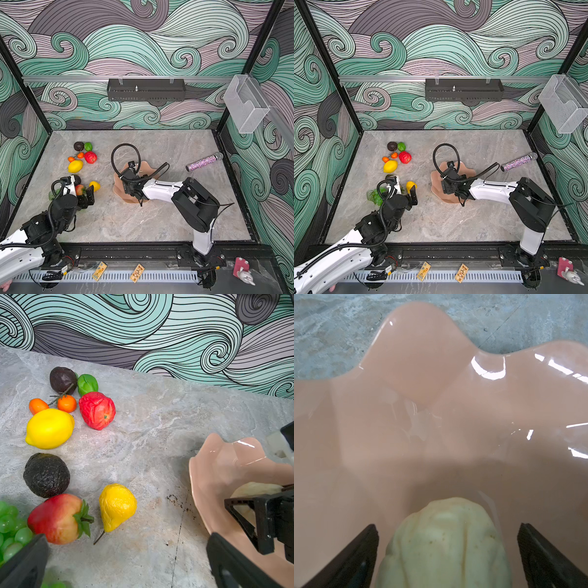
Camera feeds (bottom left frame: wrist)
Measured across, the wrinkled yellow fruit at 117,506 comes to 0.052 metres.
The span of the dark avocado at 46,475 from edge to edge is 0.063 metres.
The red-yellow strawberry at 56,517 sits 0.198 metres from the camera.
